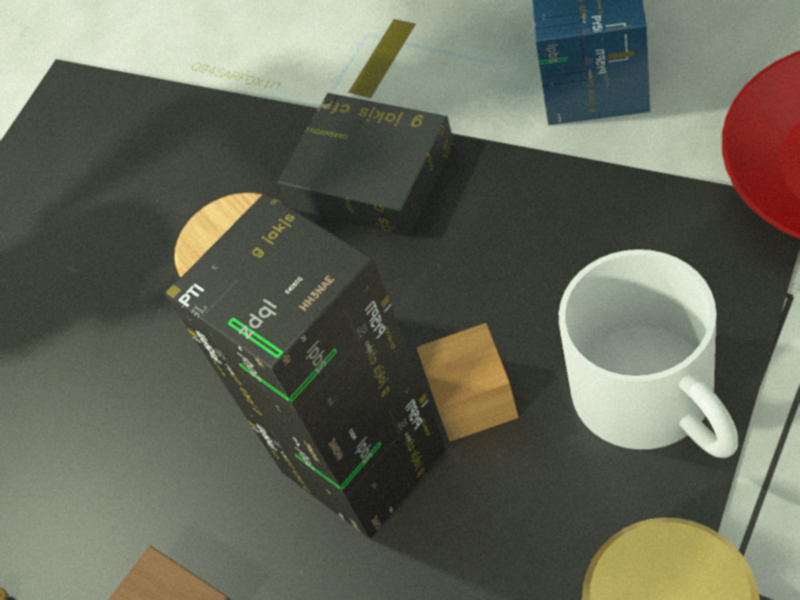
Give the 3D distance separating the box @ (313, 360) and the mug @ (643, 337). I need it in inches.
9.7
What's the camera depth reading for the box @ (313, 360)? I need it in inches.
21.6
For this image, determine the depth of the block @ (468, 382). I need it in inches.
26.8
